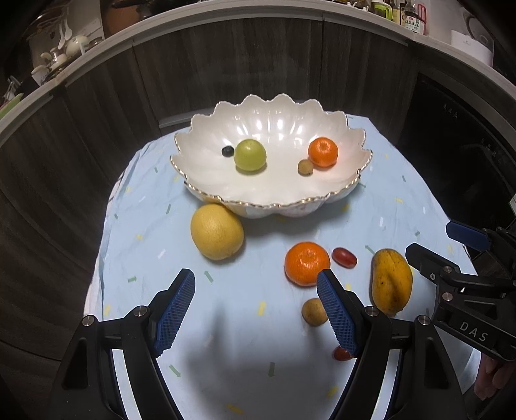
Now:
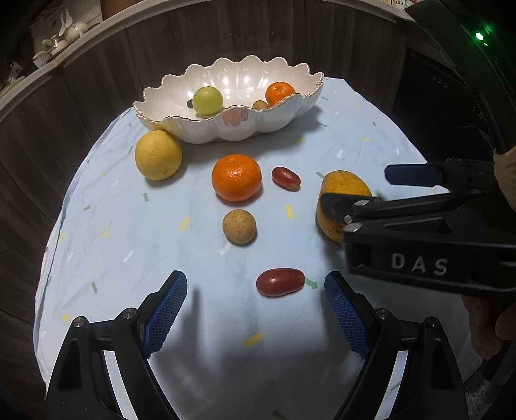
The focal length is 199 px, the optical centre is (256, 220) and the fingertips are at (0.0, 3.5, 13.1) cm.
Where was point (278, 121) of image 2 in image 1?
[336, 199]
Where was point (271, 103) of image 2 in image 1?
[316, 162]
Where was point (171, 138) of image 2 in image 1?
[232, 216]
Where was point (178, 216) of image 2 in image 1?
[254, 300]
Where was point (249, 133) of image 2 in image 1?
[309, 212]
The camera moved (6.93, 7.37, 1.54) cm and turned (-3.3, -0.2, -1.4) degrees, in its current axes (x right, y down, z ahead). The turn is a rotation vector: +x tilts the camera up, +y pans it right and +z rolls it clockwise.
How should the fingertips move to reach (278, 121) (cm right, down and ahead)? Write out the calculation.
In image 1: (336, 199)
Lens distortion: too large to triangulate
Depth ≈ 19.8 cm
Right of the camera ≈ 2.5 cm
Down from the camera ≈ -10.8 cm
From the fingertips = (right, down, depth) − fingertips = (2.5, -10.8, 19.8) − (0.0, 3.5, 13.1) = (2.5, -14.3, 6.7) cm
Would the fingertips close on that exact spot? no
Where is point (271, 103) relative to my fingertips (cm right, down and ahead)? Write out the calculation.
In image 1: (316, 162)
Lens distortion: too large to triangulate
Depth ≈ 25.9 cm
Right of the camera ≈ 2.3 cm
Down from the camera ≈ -17.3 cm
From the fingertips = (right, down, depth) − fingertips = (2.3, -17.3, 25.9) − (0.0, 3.5, 13.1) = (2.3, -20.8, 12.8) cm
Would the fingertips close on that exact spot? no
